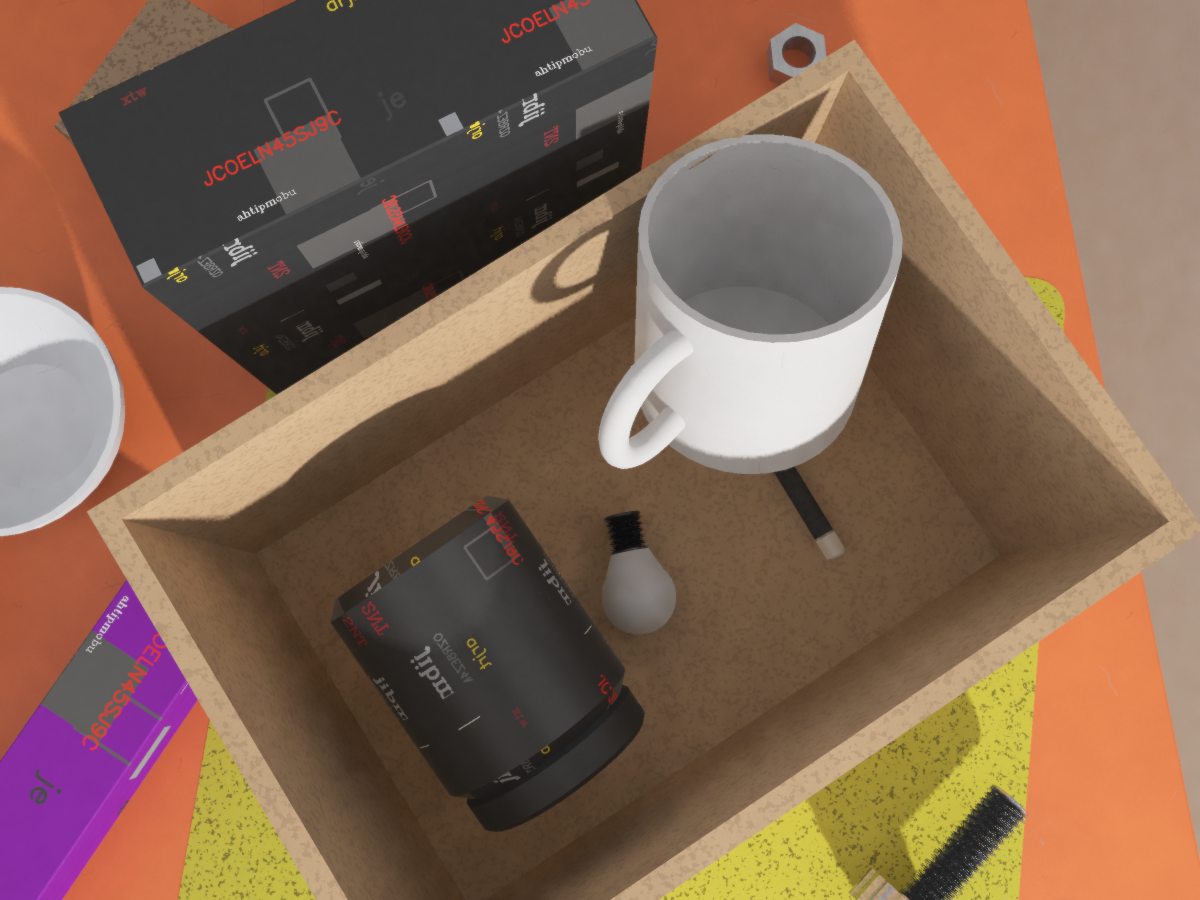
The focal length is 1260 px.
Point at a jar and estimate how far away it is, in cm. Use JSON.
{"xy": [491, 665], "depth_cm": 43.9}
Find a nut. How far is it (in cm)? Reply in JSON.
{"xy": [789, 42], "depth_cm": 60.3}
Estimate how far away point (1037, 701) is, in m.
0.566
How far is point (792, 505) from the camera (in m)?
0.575
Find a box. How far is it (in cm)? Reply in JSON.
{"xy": [360, 160], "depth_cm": 38.0}
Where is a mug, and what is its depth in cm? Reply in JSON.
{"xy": [755, 272], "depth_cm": 48.7}
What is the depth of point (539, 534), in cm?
57.1
